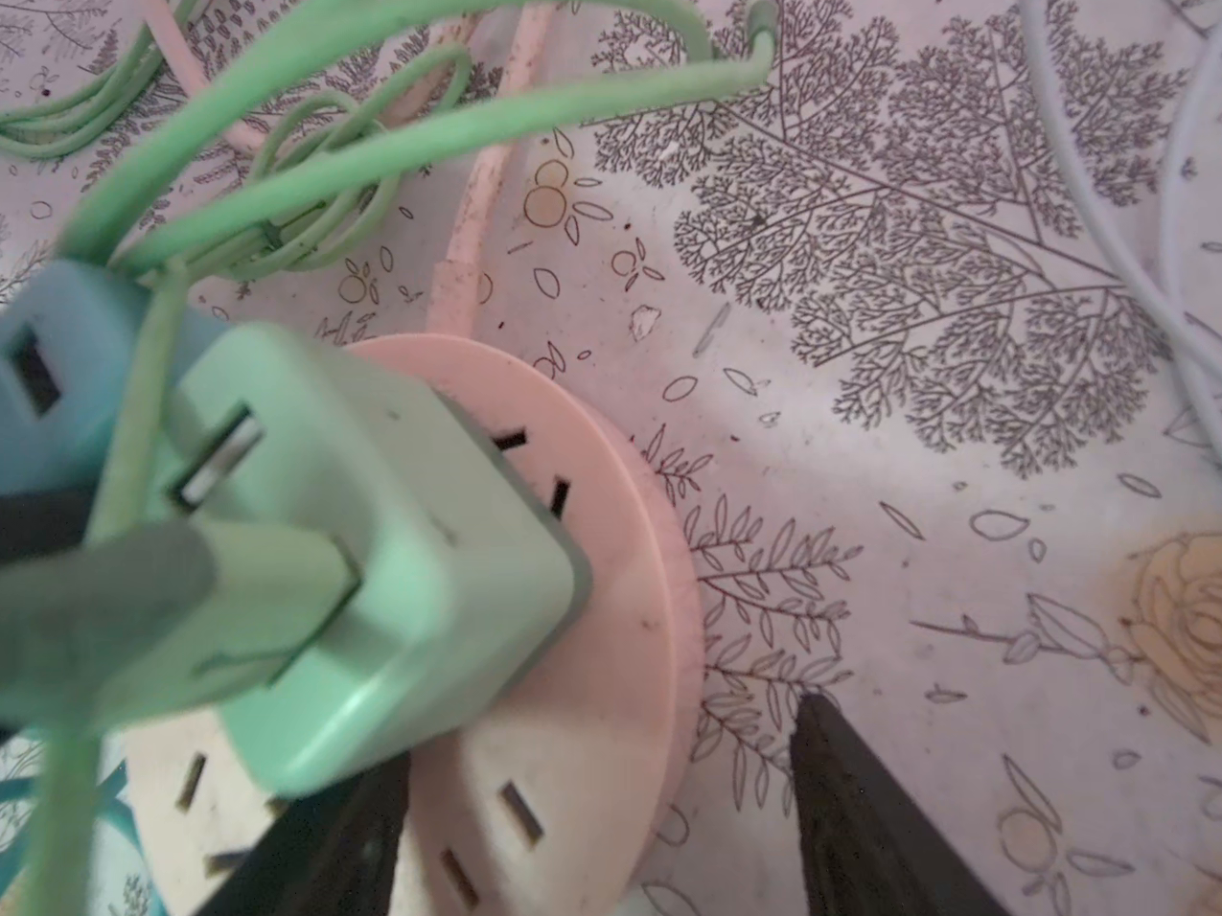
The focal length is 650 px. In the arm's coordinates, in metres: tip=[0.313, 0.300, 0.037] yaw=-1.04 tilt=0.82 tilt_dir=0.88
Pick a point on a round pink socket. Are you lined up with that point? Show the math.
Round pink socket: at (619, 567)
Going straight down, the gripper lands at: (595, 735)
Error right in the image: about 0.006 m
Error up in the image: about 0.022 m
Image right, in the arm's axes = (cos(yaw), sin(yaw)) = (cos(-1.04), sin(-1.04)) = (0.506, -0.862)
Image up, in the arm's axes = (-sin(yaw), cos(yaw)) = (0.862, 0.506)
Move = error right * image right + error up * image up = 0.006 * (0.506, -0.862) + 0.022 * (0.862, 0.506) = (0.022, 0.006) m
New position = tip + move = (0.313, 0.300) + (0.022, 0.006) = (0.335, 0.306) m
Distance to move = sqrt(0.022^2 + 0.006^2) = 0.023 m
Lined up (within 0.02 m)? 0.023 >= 0.02, so no
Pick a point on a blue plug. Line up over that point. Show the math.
Blue plug: at (32, 377)
Going straight down, the gripper lands at: (595, 735)
Error right in the image: about -0.041 m
Error up in the image: about 0.039 m
Image right, in the arm's axes = (cos(yaw), sin(yaw)) = (cos(-1.04), sin(-1.04)) = (0.506, -0.862)
Image up, in the arm's axes = (-sin(yaw), cos(yaw)) = (0.862, 0.506)
Move = error right * image right + error up * image up = -0.041 * (0.506, -0.862) + 0.039 * (0.862, 0.506) = (0.013, 0.055) m
New position = tip + move = (0.313, 0.300) + (0.013, 0.055) = (0.326, 0.355) m
Distance to move = sqrt(0.013^2 + 0.055^2) = 0.057 m
Lined up before moving (within 0.02 m)? 0.057 >= 0.02, so no
